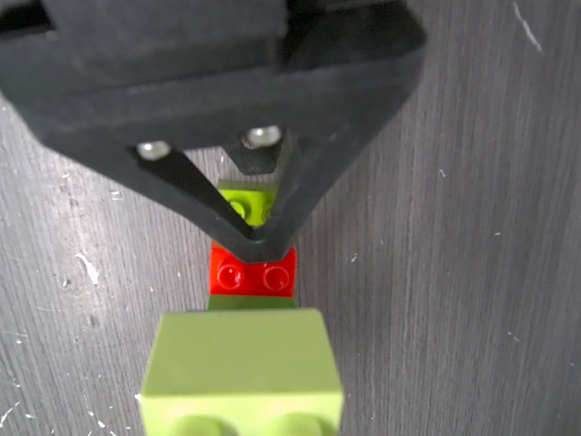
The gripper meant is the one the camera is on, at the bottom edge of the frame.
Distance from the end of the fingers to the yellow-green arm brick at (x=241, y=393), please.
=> 1.8 in
